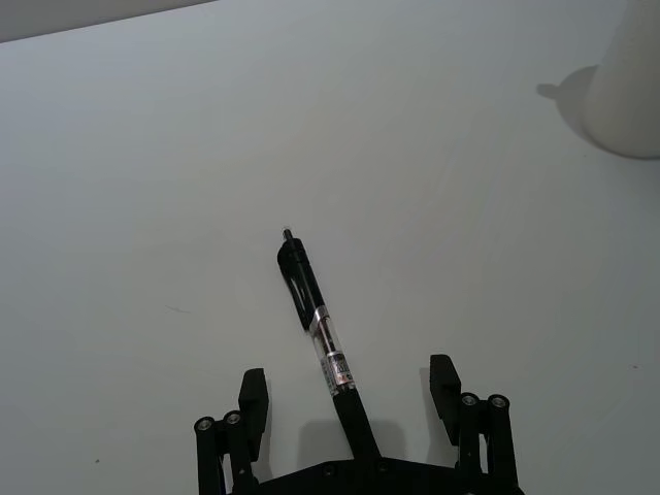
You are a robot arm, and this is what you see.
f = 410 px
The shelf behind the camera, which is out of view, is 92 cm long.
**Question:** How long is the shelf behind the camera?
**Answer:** The shelf is 92 cm long.

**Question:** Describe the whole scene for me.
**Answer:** A black and clear pen lies on a plain white surface, with the black jaws of a gripper reaching in from the bottom edge. A pale, rounded object is partly visible in the top right and casts a shadow. The rest of the surface is mostly empty apart from a few tiny marks.

**Question:** If you measured straight from pixel column 51, row 289 to the black pen located at column 315, row 321 with a ruler, what would you get? Roughly is fine.
**Answer:** 141 millimeters

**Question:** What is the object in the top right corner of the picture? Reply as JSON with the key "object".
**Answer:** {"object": "a smooth, pale object with a rounded base, only partly in view"}

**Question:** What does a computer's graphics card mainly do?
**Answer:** Renders images for display

**Question:** Measure the straight-line distance from pixel column 166, row 134 to pixel column 113, row 312. Roughly is fine.
**Answer:** 123 millimeters

**Question:** Depth of the black pen located at column 315, row 321 from the viewer? Roughly is fine.
**Answer:** 198 millimeters

